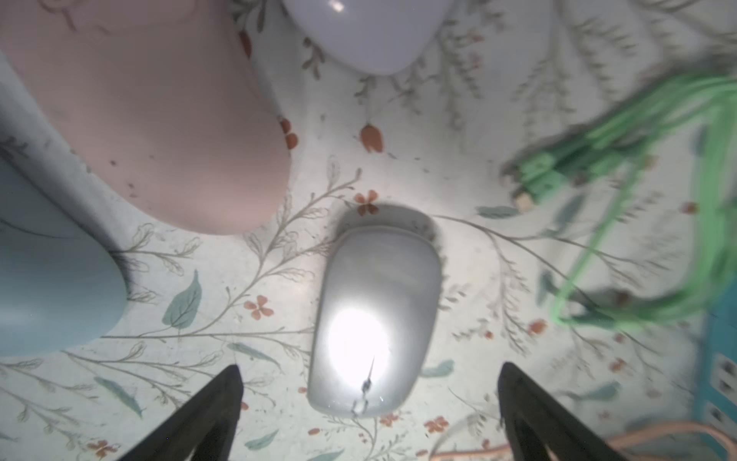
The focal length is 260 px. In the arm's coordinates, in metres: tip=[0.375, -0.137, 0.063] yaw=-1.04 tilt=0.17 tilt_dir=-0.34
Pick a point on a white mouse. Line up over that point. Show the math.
White mouse: pixel (374, 34)
Spot straight below the gripper: (360, 322)
Gap right in the picture ≈ 0.005 m
Gap up in the picture ≈ 0.106 m
Picture right, in the arm's axes = (cos(yaw), sin(yaw)) = (cos(-1.04), sin(-1.04)) = (0.506, -0.862)
Picture up, in the arm's axes = (-sin(yaw), cos(yaw)) = (0.862, 0.506)
Move = gap right · picture right + gap up · picture up = 0.005 · (0.506, -0.862) + 0.106 · (0.862, 0.506) = (0.094, 0.049) m
Goal = tip + move = (0.375, -0.137) + (0.094, 0.049) = (0.469, -0.088) m
Length of the move = √(0.094² + 0.049²) = 0.106 m
Lined up to begin with (within 0.02 m)? 0.106 ≥ 0.02, so no
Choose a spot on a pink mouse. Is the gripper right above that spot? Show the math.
Pink mouse: pixel (136, 72)
Spot straight below the gripper: (360, 322)
Gap right in the picture ≈ -0.059 m
Gap up in the picture ≈ 0.093 m
Picture right, in the arm's axes = (cos(yaw), sin(yaw)) = (cos(-1.04), sin(-1.04)) = (0.506, -0.862)
Picture up, in the arm's axes = (-sin(yaw), cos(yaw)) = (0.862, 0.506)
Move = gap right · picture right + gap up · picture up = -0.059 · (0.506, -0.862) + 0.093 · (0.862, 0.506) = (0.050, 0.098) m
Goal = tip + move = (0.375, -0.137) + (0.050, 0.098) = (0.425, -0.039) m
Length of the move = √(0.050² + 0.098²) = 0.110 m
Lined up (within 0.02 m)? 0.110 ≥ 0.02, so no
